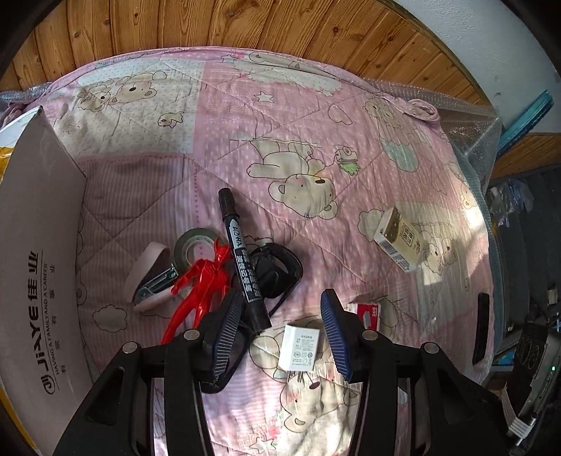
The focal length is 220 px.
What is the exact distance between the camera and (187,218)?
0.632ft

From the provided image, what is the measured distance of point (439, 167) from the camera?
1.300ft

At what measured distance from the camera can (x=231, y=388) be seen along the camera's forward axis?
162 mm

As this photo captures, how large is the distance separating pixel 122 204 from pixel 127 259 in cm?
5.7

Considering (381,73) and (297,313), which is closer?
(297,313)

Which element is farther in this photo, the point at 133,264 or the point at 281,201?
the point at 281,201

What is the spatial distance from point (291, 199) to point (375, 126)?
25.9 cm

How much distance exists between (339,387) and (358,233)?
0.18 m

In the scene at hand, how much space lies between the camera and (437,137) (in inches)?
16.14

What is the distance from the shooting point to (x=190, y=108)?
22.6 cm

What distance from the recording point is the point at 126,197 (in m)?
0.18

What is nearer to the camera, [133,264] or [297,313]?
[133,264]

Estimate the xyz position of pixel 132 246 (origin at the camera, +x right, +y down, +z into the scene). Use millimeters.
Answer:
(-140, 8, 169)

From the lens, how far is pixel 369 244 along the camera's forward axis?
9.97 inches

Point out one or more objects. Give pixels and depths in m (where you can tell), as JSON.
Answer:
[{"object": "white charger", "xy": [300, 347], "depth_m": 0.176}, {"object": "white cardboard box", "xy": [39, 267]}, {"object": "tape roll", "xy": [195, 246], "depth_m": 0.187}, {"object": "pink stapler", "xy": [149, 281], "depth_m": 0.154}, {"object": "black marker", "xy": [242, 260], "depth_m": 0.171}]

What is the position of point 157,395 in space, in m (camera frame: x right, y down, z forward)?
(-0.115, 0.147, 0.136)

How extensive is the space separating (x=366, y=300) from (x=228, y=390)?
17.9cm

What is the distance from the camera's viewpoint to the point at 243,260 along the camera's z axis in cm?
17.0
